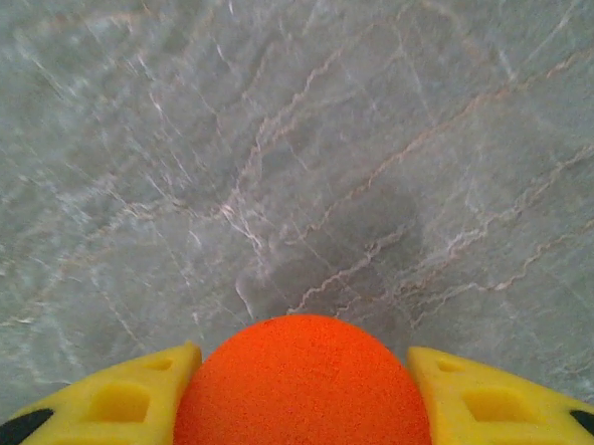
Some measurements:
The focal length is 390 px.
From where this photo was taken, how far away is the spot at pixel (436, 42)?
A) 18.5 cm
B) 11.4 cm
B
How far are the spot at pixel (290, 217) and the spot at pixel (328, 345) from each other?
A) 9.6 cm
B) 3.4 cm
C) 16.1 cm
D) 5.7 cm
D
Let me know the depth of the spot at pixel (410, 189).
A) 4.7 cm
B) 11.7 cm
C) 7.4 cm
B
